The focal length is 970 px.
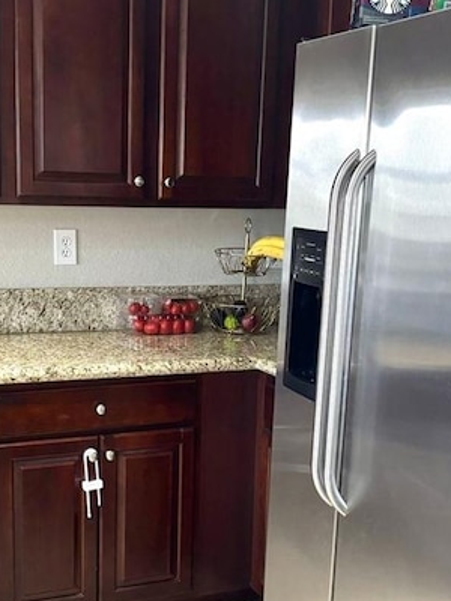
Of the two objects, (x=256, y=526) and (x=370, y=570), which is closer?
(x=370, y=570)

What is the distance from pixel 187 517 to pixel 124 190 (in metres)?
1.03

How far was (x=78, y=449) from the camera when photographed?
109 inches

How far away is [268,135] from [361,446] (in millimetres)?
1447

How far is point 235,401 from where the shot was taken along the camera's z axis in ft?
9.70

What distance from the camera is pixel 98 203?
3006 mm

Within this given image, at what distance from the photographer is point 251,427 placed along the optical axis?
2994 millimetres

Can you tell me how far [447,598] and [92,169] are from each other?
1722mm

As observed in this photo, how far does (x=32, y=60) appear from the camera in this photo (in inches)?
112

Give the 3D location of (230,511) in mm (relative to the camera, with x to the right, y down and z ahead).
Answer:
(17, 667, 3023)

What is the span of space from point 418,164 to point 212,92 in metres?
1.35

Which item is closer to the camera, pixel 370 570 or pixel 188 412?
pixel 370 570

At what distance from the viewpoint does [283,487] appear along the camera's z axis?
7.92ft

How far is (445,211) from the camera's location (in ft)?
5.86

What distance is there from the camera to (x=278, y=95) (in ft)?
10.4

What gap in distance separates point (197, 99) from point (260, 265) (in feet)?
2.34

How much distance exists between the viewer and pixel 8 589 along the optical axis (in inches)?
108

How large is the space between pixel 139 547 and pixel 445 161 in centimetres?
164

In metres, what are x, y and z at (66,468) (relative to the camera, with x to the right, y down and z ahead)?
(-0.46, 0.49, 2.77)

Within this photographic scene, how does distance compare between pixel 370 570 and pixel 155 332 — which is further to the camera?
pixel 155 332

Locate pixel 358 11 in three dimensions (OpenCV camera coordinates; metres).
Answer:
(0.29, -0.63, 2.22)
